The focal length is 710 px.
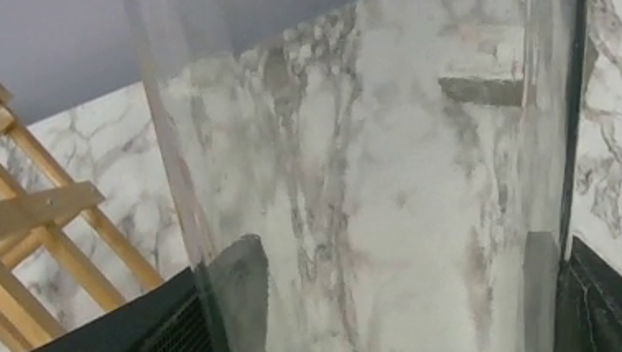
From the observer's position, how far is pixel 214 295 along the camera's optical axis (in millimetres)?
113

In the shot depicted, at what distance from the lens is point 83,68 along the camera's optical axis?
839 mm

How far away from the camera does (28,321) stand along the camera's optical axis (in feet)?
1.206

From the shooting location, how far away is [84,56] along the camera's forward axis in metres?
0.824

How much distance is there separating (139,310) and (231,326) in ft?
0.050

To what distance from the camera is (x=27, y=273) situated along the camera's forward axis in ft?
2.310

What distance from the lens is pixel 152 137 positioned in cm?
72.7

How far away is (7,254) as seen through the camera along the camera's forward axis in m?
0.444

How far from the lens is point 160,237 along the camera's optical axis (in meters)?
0.649

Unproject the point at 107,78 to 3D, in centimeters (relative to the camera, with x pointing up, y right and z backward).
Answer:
(11.1, -22.4, -85.2)

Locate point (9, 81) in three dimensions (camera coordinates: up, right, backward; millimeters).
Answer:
(105, -327, -850)

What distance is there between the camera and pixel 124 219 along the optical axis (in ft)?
2.237

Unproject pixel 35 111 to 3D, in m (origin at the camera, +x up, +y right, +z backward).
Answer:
(0.076, -0.314, -0.890)
